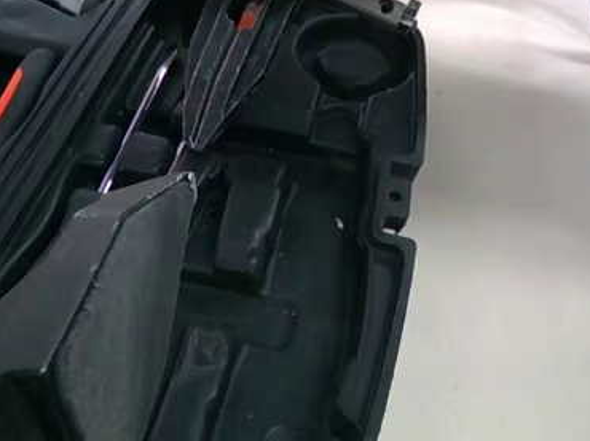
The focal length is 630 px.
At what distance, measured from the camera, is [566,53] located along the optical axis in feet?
1.122

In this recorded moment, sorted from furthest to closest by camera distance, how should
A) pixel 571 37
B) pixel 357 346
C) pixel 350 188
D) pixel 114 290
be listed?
pixel 571 37 > pixel 350 188 > pixel 357 346 > pixel 114 290

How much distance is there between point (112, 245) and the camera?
7.4cm

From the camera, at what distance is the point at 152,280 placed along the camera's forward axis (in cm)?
8.7

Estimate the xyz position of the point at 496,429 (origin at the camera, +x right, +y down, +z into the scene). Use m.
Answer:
(0.071, 0.073, 0.223)

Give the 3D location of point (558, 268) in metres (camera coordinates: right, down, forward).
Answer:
(0.111, 0.020, 0.260)

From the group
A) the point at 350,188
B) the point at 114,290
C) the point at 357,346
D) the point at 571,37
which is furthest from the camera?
the point at 571,37

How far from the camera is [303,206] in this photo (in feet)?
0.862

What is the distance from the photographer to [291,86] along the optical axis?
0.280 metres

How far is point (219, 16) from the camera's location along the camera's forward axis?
0.246 m

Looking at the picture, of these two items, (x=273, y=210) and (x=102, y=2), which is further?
(x=102, y=2)

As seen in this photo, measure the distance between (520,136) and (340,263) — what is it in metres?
0.121

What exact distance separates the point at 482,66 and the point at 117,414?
11.76 inches

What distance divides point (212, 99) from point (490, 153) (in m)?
0.134

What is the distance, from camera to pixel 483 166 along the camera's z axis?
0.947ft

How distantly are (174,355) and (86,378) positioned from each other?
0.150 meters

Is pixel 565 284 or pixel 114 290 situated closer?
pixel 114 290

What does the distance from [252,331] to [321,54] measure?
13.9 cm

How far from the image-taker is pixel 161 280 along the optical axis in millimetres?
92

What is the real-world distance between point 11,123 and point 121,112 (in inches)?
1.73

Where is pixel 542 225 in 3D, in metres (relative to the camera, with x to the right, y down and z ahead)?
(0.109, 0.002, 0.272)

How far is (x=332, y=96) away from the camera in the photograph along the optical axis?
285 mm

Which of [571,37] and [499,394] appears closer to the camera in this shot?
[499,394]
